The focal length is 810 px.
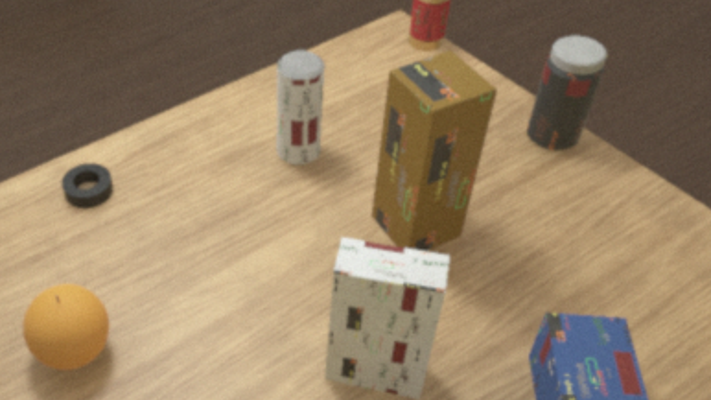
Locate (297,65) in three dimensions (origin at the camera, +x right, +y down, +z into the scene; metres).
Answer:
(-0.066, -0.149, 0.904)

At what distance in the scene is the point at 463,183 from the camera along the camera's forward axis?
85.3 cm

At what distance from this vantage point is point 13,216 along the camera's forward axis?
0.89 m

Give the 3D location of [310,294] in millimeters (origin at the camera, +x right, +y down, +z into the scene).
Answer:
(-48, 98, 847)

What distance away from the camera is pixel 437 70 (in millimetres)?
794

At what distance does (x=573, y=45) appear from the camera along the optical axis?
967mm

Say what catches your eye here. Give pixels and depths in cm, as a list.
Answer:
- box (384, 316): 69.1 cm
- can (299, 107): 91.9 cm
- bottle (431, 4): 111.7 cm

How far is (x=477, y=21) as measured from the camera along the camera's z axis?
2521 millimetres

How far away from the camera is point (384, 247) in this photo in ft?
2.25

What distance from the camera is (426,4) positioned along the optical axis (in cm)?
111.9

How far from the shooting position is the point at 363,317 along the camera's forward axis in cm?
69.8
